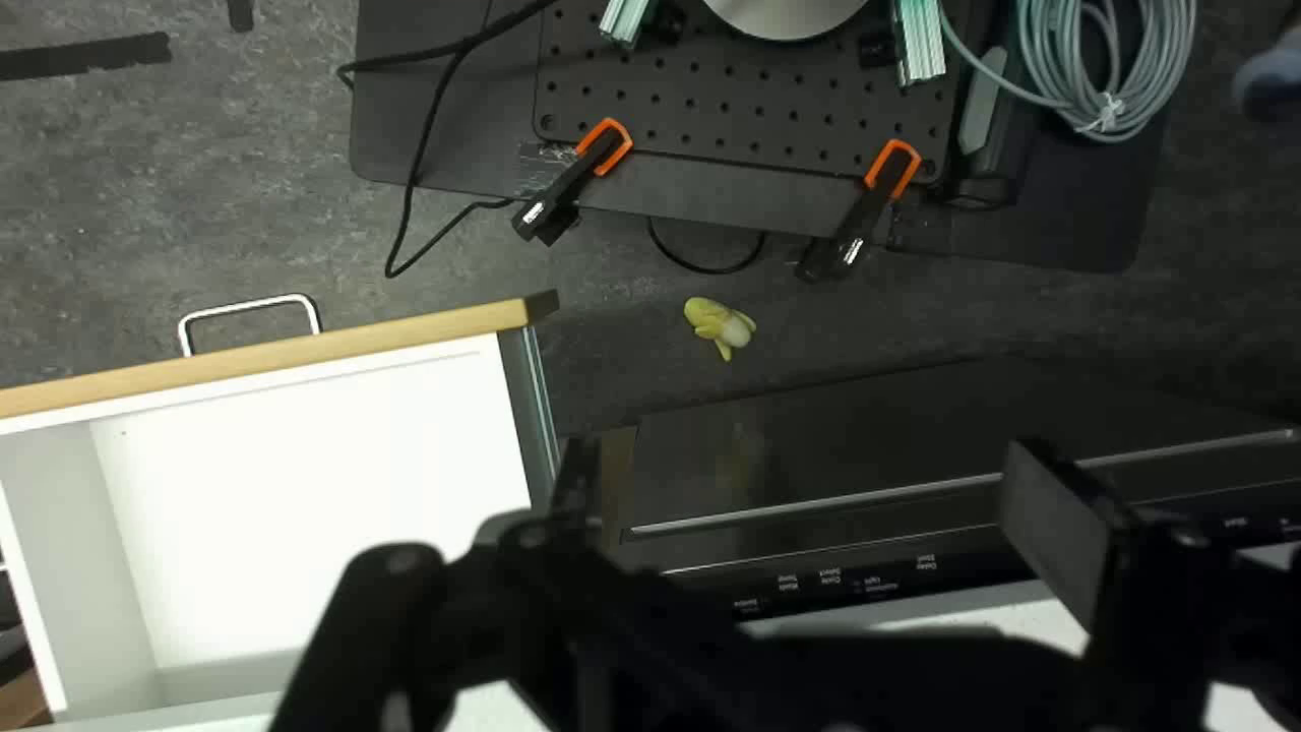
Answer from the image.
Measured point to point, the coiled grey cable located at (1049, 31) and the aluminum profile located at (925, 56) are 0.09 metres apart.
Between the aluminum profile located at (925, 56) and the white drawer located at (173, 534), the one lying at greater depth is the white drawer.
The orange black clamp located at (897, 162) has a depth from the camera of 0.53 metres.
